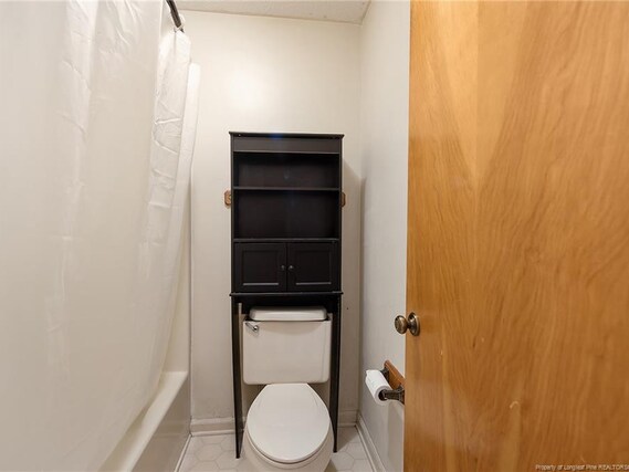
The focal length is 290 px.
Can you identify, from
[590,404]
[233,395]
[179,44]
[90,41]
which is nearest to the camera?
[590,404]

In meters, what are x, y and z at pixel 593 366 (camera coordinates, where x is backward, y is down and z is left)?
(-0.34, 0.14, -0.31)

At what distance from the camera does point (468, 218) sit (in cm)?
54

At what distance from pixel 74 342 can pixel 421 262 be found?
799mm

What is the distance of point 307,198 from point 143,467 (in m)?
1.30

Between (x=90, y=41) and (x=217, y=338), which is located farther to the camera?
(x=217, y=338)

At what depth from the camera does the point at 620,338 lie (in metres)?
0.32

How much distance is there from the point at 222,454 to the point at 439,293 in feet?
4.94

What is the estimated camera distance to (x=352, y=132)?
1.69 m

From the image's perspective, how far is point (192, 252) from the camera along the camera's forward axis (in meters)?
1.60

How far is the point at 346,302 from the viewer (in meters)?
1.70

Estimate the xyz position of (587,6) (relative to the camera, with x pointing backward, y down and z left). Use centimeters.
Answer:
(-34, -25, -30)

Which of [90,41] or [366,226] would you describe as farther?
[366,226]

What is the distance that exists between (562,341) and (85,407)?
944 millimetres

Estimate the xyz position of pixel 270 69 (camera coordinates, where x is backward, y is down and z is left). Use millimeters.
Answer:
(-1621, -932, 251)

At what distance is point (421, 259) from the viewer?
2.32ft

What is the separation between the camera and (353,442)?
5.12 ft

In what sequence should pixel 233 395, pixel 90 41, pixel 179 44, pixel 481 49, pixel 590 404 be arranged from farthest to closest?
pixel 233 395, pixel 179 44, pixel 90 41, pixel 481 49, pixel 590 404

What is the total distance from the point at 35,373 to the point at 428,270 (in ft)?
2.64

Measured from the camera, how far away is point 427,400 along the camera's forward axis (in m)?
0.67

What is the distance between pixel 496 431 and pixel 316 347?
1.08 m

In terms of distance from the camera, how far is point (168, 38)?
3.59 ft
